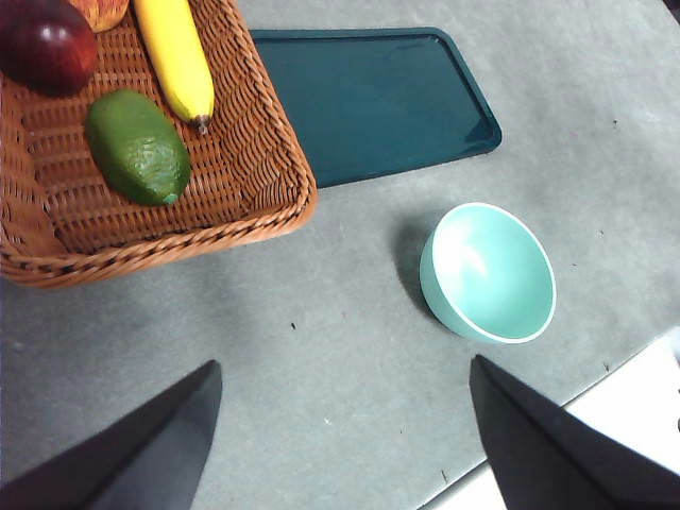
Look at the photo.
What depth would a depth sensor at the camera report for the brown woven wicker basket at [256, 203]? About 0.370 m.
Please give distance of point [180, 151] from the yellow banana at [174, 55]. I get 0.090 m.
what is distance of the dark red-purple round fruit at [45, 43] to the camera It's 0.300 m away.
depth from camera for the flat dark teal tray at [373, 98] About 0.490 m from the camera.
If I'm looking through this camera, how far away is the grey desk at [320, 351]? The grey desk at [320, 351] sits about 0.364 m away.
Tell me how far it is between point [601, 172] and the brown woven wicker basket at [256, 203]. The distance is about 0.456 m.
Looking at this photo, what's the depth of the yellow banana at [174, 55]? The camera is 0.355 m from the yellow banana at [174, 55].
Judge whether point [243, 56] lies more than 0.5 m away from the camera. no
